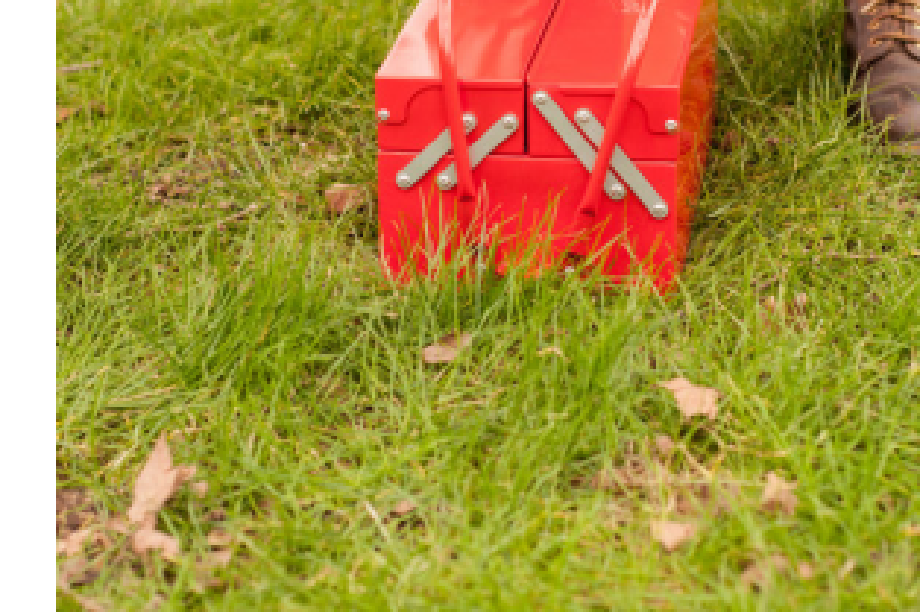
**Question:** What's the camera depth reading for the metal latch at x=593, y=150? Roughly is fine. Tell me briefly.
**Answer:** 1.5 m.

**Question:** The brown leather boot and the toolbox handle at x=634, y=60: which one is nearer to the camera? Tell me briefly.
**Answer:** The toolbox handle.

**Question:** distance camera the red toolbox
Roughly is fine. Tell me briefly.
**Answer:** It's roughly 1.5 m from the lens.

